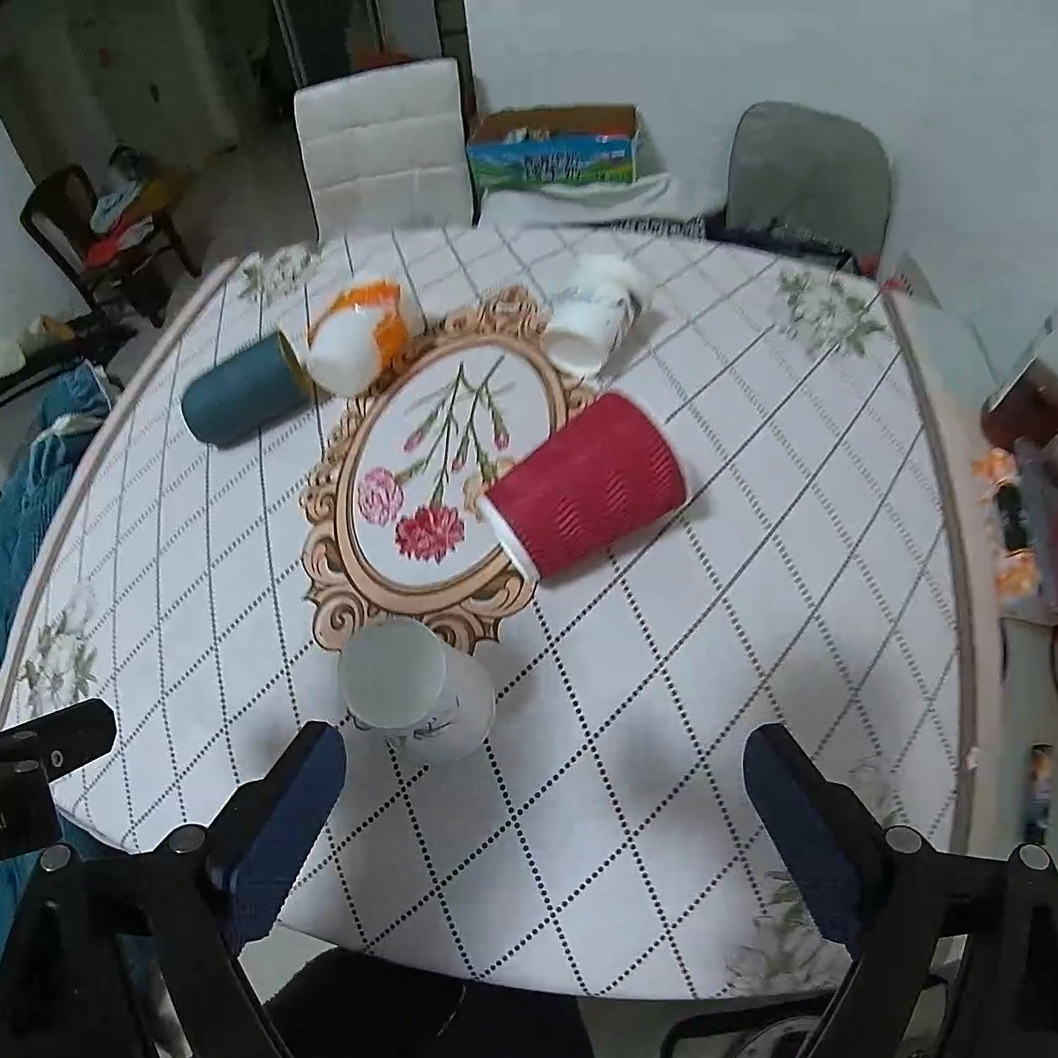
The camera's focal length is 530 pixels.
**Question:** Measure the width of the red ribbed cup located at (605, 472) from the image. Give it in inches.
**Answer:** Probably around 2.8 in.

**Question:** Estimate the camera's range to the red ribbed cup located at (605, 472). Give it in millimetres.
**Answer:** The red ribbed cup located at (605, 472) sits about 289 mm away.

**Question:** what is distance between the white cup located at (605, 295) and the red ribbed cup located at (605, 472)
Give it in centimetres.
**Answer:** Roughly 18.4 cm in a straight line.

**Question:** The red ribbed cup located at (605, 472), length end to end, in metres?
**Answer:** Somewhere around 0.110 m.

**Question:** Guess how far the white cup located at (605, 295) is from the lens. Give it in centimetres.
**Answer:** Around 37.0 cm.

